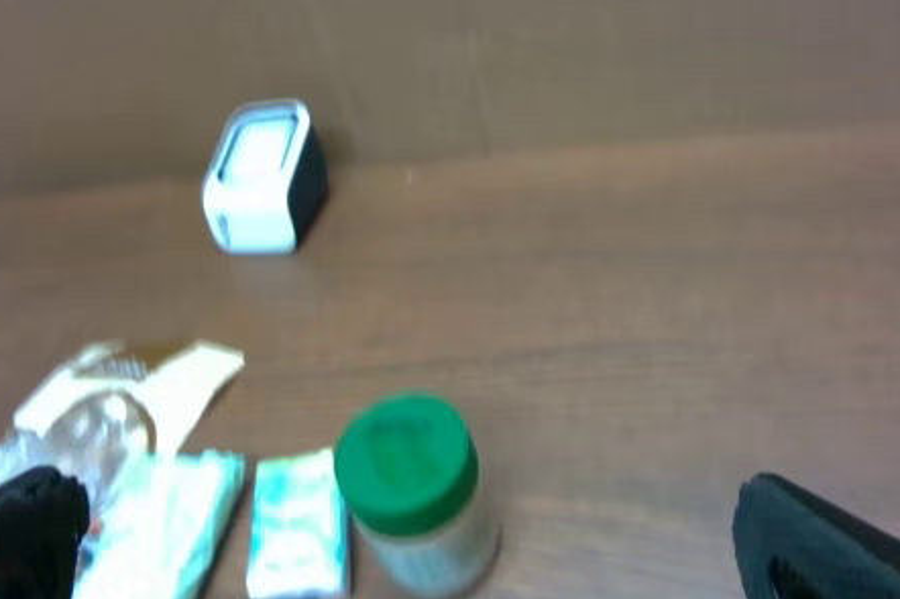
To grasp the green-lidded round jar located at column 408, row 451, the gripper must open about 6.1cm.
Along its longest axis, the green-lidded round jar located at column 408, row 451 measures 10.0cm.
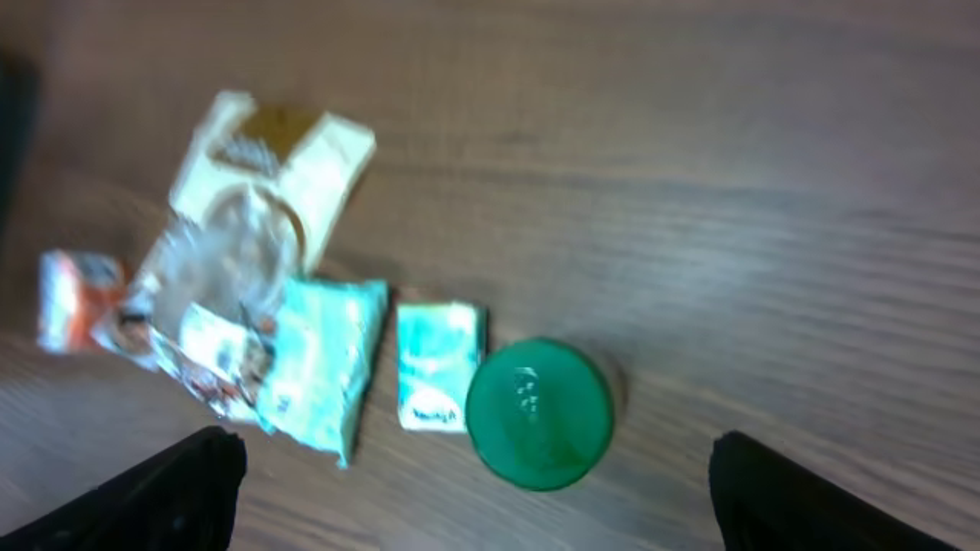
To grasp the green lid located at column 539, row 400, the gripper must open about 6.4cm.
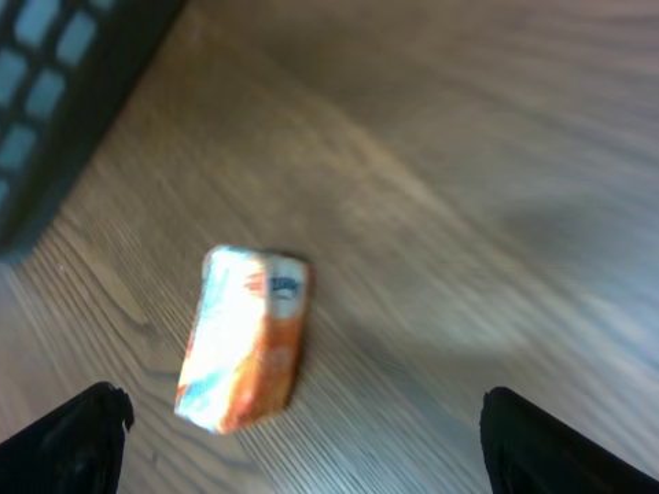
To grasp the orange packet located at column 242, row 351, the gripper must open about 5.0cm.
